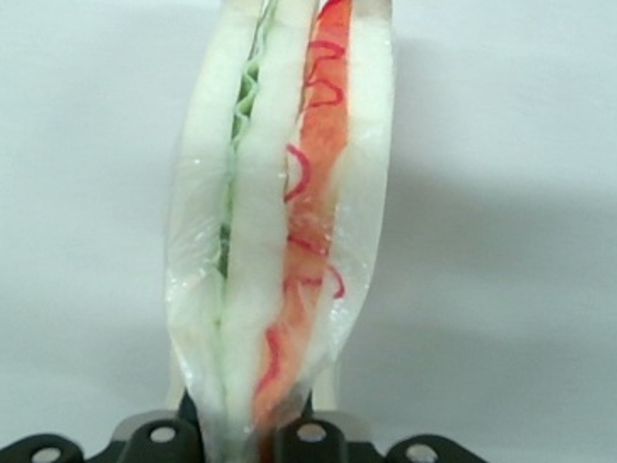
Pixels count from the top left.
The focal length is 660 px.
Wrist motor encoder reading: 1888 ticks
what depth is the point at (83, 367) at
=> 27 centimetres
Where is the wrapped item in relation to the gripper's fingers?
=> The wrapped item is between the gripper's two fingers.
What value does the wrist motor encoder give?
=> 1888 ticks
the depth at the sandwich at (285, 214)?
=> 13 centimetres
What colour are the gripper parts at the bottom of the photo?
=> Black
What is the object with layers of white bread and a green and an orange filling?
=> A sandwich
